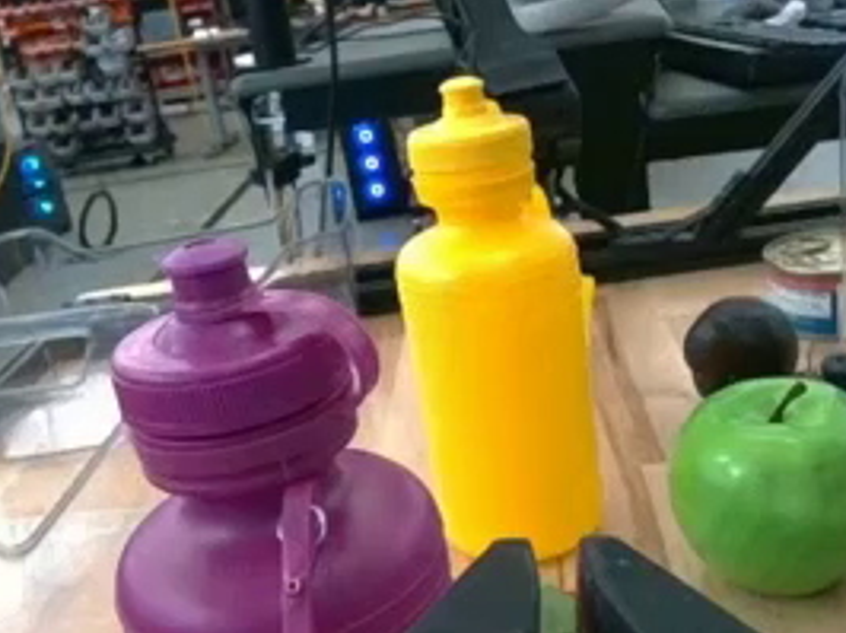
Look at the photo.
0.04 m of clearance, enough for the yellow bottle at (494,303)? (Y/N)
N.
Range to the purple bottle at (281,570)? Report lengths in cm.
Roughly 19.6 cm.
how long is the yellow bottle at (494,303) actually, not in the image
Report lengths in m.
Roughly 0.193 m.
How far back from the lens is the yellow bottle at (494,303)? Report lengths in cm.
Roughly 38.7 cm.
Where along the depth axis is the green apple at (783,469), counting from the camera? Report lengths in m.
Roughly 0.359 m.
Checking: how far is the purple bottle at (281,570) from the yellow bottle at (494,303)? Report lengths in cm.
Roughly 20.8 cm.
